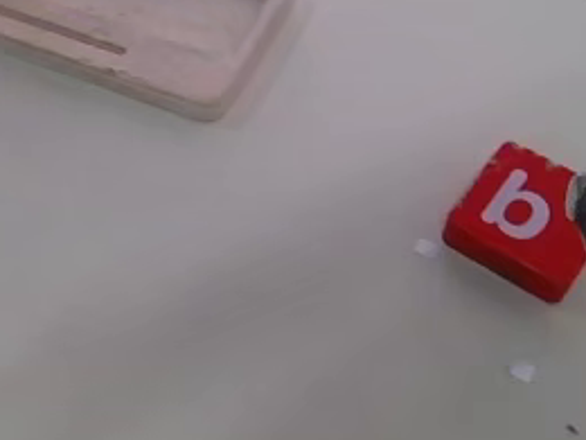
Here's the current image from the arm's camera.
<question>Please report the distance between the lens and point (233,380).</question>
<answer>17.5 cm</answer>
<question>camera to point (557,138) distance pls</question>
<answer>21.6 cm</answer>
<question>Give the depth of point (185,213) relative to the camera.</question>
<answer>19.8 cm</answer>
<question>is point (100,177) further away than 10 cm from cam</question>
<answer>yes</answer>
